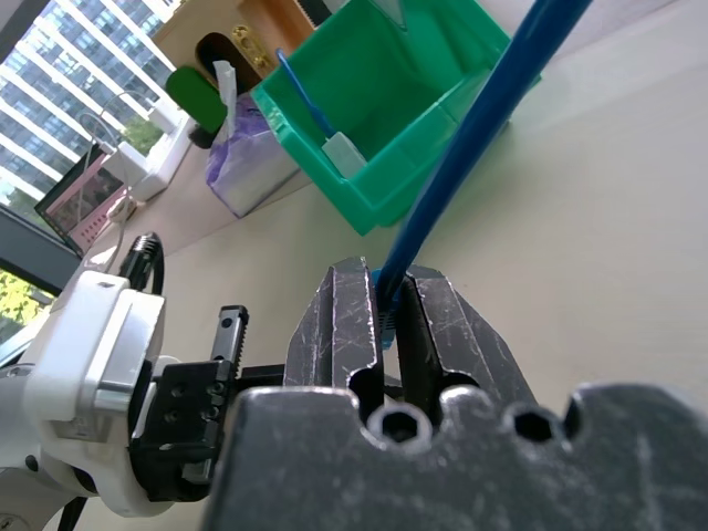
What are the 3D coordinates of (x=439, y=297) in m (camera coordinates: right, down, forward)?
(0.017, 0.006, 0.080)

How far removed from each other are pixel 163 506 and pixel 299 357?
0.152m

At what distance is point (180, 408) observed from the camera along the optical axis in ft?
0.516

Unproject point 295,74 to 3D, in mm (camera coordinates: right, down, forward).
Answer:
(-38, -138, 316)

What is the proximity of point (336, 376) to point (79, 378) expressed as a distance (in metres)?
0.097

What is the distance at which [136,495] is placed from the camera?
0.160 meters

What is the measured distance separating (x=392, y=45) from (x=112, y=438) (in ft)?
1.014

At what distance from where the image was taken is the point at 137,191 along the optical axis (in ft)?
2.006

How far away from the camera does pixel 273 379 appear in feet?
0.634

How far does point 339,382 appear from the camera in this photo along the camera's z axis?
6.1 cm

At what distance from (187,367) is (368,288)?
4.61 inches

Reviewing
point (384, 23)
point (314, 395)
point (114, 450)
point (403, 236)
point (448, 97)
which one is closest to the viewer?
point (314, 395)

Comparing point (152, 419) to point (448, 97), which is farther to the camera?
point (448, 97)

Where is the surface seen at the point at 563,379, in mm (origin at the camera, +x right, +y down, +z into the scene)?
(77, 41, 154)

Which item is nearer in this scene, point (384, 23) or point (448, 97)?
point (448, 97)

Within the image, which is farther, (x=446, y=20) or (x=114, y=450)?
(x=446, y=20)

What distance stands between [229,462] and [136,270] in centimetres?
13.2

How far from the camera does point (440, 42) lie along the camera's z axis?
26.4 centimetres

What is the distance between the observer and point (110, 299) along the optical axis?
0.139 meters

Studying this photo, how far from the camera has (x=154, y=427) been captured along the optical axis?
0.154 m

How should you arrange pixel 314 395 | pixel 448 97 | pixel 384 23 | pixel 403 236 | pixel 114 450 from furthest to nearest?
pixel 384 23 → pixel 448 97 → pixel 114 450 → pixel 403 236 → pixel 314 395

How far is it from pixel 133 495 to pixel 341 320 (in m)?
0.139

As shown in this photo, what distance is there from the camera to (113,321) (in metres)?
0.136
